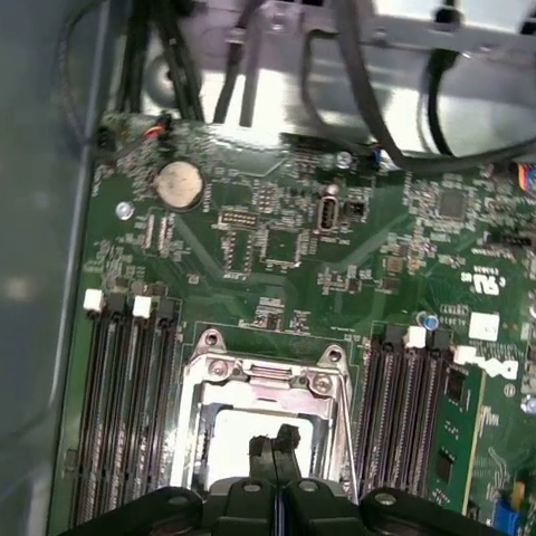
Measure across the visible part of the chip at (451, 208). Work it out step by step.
Actual size: about 1.2 cm
Endpoints: (450, 218), (454, 191)
Apparent size = sqrt((454 - 450)^2 + (218 - 191)^2) = 27 px
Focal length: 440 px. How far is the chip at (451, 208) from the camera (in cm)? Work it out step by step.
Depth = focal length * actual size / apparent size = 440 * 1.2 / 27 = 19.6 cm
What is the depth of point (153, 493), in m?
0.105
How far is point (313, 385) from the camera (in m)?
0.196
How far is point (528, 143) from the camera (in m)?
0.190
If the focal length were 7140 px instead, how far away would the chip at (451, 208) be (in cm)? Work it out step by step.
Depth = focal length * actual size / apparent size = 7140 * 1.2 / 27 = 317.3 cm
